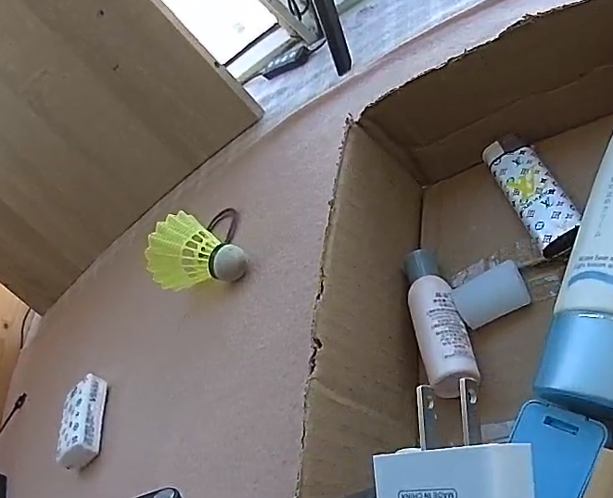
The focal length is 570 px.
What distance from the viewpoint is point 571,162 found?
250 millimetres

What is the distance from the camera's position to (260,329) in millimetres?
369

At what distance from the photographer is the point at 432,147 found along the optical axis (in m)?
0.30

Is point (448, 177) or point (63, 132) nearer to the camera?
point (448, 177)

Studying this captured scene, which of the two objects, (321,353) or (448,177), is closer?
(321,353)

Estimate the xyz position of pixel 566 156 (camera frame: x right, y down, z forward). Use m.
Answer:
(0.121, -0.049, 0.255)

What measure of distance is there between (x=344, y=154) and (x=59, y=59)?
0.47 metres

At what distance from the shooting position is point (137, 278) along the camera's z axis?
0.60 m

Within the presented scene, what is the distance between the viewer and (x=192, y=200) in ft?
1.97

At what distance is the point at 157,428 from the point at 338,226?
0.25 m

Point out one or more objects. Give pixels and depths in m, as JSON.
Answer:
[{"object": "blue flat stand", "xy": [557, 453], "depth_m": 0.169}, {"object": "yellow shuttlecock", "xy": [185, 255], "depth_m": 0.429}, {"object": "small patterned packet", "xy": [83, 421], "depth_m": 0.469}, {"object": "box", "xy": [316, 389], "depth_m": 0.203}]

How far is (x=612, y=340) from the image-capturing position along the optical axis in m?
0.16

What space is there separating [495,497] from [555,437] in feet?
0.27

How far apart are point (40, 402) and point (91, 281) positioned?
6.79 inches

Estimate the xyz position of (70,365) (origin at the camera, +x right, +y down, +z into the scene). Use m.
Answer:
(-0.291, 0.121, 0.645)

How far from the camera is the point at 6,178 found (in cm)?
71.2

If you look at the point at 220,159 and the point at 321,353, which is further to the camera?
the point at 220,159

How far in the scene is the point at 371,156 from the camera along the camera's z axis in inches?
11.35
